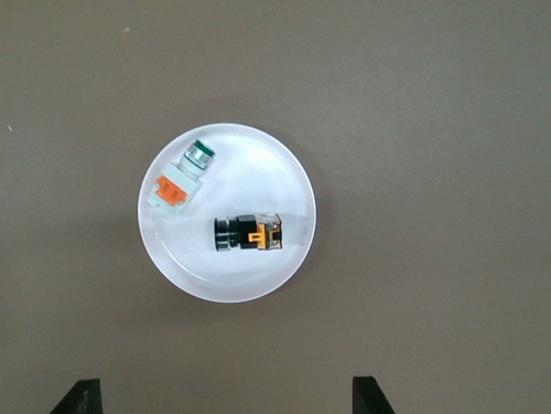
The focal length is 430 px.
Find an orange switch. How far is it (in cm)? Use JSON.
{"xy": [248, 233], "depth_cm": 41.9}
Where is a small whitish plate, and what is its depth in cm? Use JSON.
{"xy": [229, 277], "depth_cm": 46.1}
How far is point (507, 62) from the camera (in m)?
0.406
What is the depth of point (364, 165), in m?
0.434
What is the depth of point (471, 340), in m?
0.449
